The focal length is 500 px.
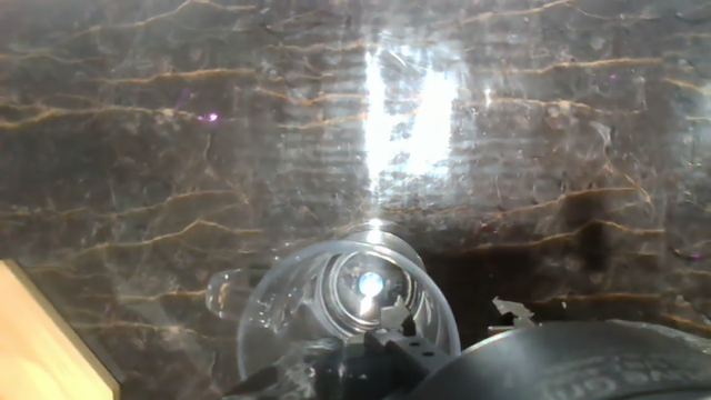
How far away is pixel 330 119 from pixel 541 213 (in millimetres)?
149

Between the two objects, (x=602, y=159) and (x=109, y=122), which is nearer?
(x=602, y=159)

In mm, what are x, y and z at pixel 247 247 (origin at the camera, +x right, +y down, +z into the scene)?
(-78, 29, 338)

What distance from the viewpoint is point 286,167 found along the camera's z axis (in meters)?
0.334

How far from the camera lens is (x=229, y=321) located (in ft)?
1.119

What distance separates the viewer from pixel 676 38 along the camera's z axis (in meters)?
0.312

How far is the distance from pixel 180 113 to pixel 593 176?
27.2 centimetres

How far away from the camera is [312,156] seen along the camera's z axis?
1.090ft

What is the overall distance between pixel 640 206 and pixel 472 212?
0.340ft

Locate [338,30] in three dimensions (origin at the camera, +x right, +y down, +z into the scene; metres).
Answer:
(-0.016, -0.112, 0.328)

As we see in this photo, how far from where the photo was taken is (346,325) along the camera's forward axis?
33.0cm

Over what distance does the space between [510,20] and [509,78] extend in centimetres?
3.6

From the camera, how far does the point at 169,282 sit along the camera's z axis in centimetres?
34.3

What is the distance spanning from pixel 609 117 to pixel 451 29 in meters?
0.113

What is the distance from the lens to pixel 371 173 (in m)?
0.330

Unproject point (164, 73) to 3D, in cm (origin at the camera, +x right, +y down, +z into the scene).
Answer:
(-13.2, -8.6, 33.7)

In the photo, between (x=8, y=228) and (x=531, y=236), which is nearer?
(x=531, y=236)

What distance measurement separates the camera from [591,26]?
1.035 ft

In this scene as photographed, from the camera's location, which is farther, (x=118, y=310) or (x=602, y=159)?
(x=118, y=310)

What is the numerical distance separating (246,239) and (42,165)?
150 mm

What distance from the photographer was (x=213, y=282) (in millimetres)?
341
